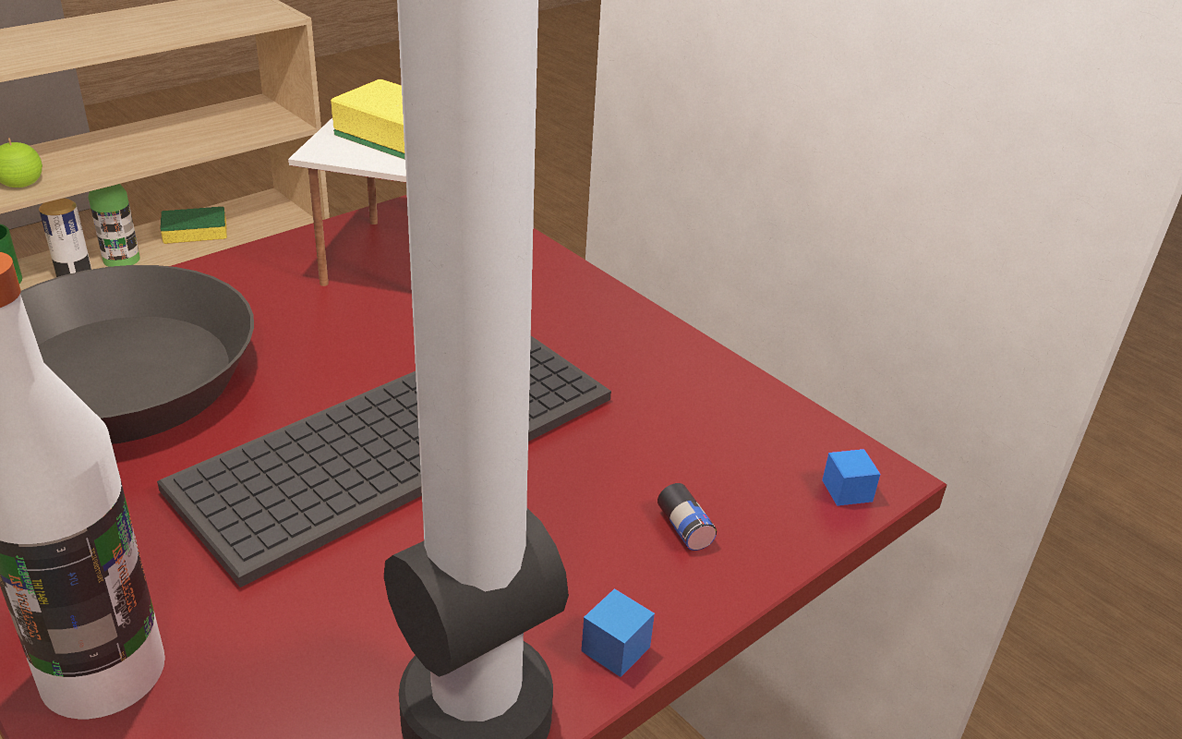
Does the gap between the lens and the block near (x=617, y=632) exceed 40 centimetres? Return JSON.
=> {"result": true}
distance from camera to the keyboard near (x=338, y=469) in centimeters? No need to be exact. Return JSON.
=> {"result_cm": 85}
Quick one: pixel (x=1007, y=727) or the battery near (x=686, y=516), which is farther out from the camera? Return JSON.
=> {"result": "pixel (x=1007, y=727)"}
